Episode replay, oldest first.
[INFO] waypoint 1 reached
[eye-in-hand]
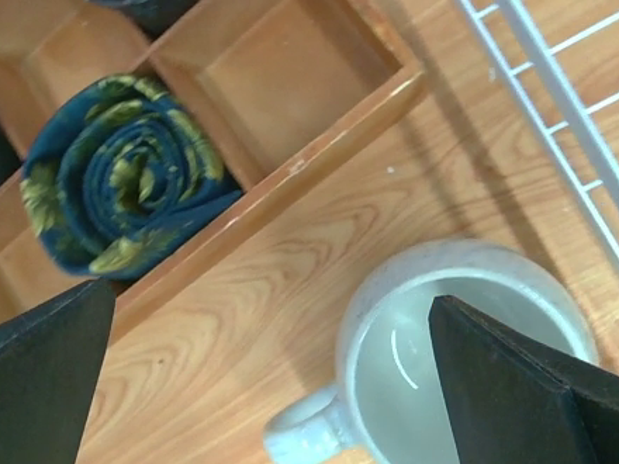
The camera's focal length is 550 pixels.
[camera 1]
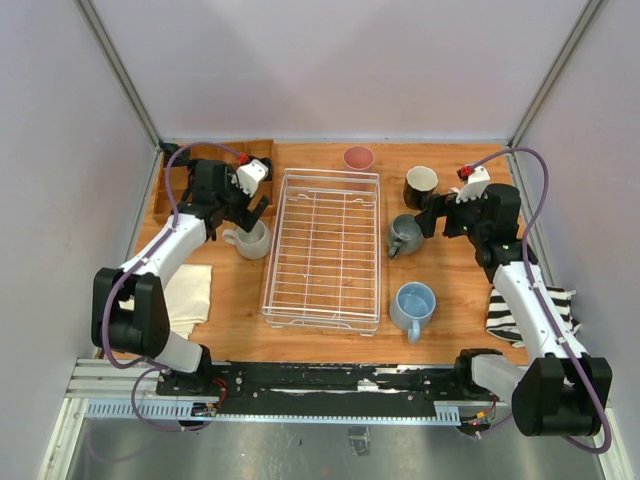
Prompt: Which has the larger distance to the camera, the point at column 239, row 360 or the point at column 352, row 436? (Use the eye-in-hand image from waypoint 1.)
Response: The more distant is the point at column 239, row 360.

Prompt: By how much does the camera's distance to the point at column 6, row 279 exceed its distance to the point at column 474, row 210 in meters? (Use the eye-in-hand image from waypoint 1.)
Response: About 0.053 m further away.

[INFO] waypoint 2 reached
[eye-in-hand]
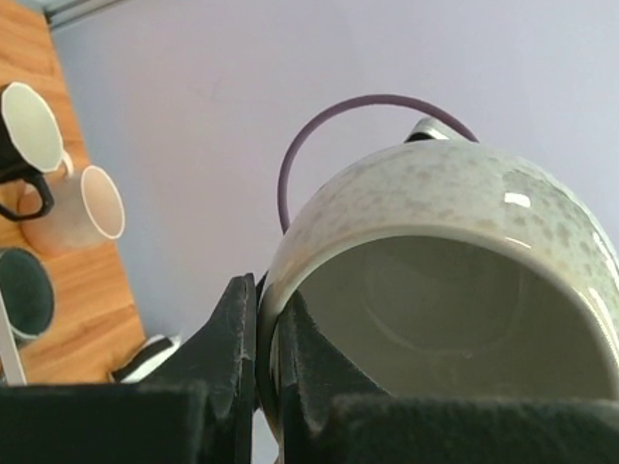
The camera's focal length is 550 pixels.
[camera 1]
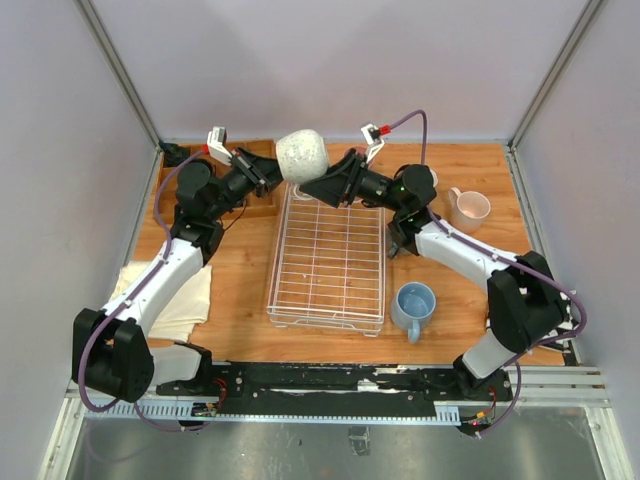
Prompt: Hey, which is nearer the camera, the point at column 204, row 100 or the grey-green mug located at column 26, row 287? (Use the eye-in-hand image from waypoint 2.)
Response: The grey-green mug located at column 26, row 287, by the look of it.

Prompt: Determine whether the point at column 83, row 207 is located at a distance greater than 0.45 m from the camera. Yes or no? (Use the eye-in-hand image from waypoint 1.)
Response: No.

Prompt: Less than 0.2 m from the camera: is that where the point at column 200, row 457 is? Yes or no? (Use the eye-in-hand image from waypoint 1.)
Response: No.

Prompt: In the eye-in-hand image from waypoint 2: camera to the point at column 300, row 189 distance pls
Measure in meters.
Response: Estimated at 0.833 m.

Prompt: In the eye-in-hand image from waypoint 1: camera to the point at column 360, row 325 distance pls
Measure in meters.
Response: Looks like 0.190 m.

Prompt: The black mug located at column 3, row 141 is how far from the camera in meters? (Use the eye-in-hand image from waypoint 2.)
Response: Approximately 0.440 m.

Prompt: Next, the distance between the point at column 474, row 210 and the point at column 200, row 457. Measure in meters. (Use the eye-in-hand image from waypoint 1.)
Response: Somewhere around 0.192 m.

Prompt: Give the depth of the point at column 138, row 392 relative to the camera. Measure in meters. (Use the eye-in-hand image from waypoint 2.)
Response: Roughly 0.033 m from the viewpoint.

